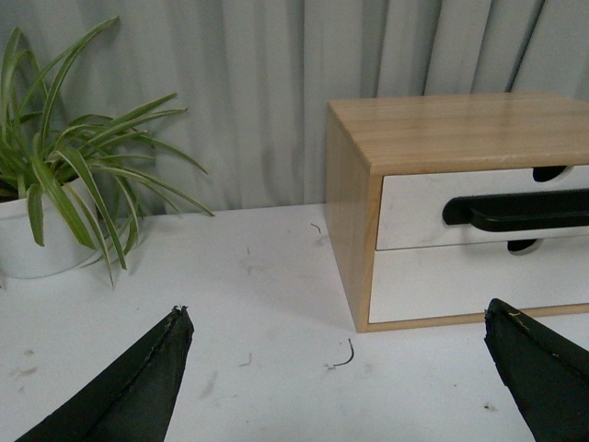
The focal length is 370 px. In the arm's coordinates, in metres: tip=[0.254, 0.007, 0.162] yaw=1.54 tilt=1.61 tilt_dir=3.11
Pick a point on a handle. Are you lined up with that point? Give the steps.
Handle: at (557, 209)
Going straight down, the gripper lands: below the picture
Gap right in the picture ≈ 0.228 m
Gap up in the picture ≈ 0.213 m
Picture right, in the arm's axes = (cos(yaw), sin(yaw)) = (cos(1.54), sin(1.54)) = (0.031, 1.000)
Picture up, in the arm's axes = (-sin(yaw), cos(yaw)) = (-1.000, 0.031)
Move = gap right × picture right + gap up × picture up = 0.228 × (0.031, 1.000) + 0.213 × (-1.000, 0.031) = (-0.206, 0.235) m
Target = tip + move = (0.254, 0.007) + (-0.206, 0.235) = (0.048, 0.242) m
Distance to move = √((-0.206)² + 0.235²) = 0.313 m
Lined up (within 0.02 m)? 0.313 ≥ 0.02, so no
